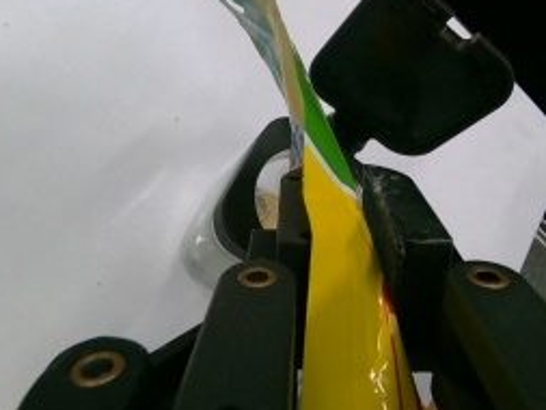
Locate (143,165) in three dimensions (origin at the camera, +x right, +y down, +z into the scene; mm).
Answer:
(-75, -23, 278)

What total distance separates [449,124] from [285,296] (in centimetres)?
16.6

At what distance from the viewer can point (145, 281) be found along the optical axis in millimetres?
259

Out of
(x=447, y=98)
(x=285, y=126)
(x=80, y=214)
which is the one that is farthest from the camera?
(x=80, y=214)

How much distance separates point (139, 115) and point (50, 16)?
77mm

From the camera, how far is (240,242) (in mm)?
201

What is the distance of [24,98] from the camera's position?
0.26 metres

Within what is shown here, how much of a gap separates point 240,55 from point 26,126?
14.4 centimetres

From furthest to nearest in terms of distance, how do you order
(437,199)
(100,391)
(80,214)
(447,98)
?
(437,199), (80,214), (447,98), (100,391)

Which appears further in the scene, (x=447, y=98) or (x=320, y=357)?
(x=447, y=98)

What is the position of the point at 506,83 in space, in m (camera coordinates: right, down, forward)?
(0.094, -0.049, 0.184)

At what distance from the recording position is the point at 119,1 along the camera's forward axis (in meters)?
0.30

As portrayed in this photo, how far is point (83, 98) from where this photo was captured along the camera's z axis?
27.5 cm

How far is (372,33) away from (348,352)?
0.502 feet

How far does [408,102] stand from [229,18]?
0.575 ft

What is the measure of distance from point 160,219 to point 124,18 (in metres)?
0.13

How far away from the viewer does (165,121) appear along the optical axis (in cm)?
29.0

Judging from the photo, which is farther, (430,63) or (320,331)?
(430,63)

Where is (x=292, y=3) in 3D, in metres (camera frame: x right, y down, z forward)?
(0.015, -0.157, 0.360)

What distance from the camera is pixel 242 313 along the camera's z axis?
0.07 metres

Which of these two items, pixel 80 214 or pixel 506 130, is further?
pixel 506 130

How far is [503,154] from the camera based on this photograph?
0.41 m

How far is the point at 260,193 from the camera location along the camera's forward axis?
213 millimetres
